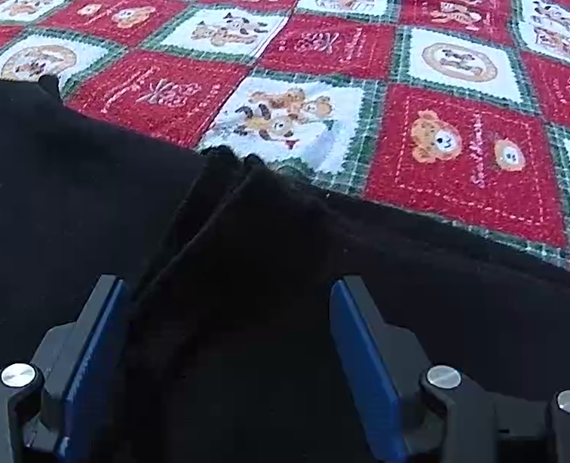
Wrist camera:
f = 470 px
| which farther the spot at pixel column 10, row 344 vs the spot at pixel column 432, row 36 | spot at pixel column 432, row 36 |
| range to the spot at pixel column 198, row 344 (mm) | 136 |
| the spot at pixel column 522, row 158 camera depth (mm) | 214 |
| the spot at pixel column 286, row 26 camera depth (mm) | 321 |
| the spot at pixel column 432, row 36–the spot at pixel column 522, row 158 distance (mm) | 141 |
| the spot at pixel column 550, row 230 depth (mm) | 183 |
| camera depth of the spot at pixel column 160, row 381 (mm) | 129 |
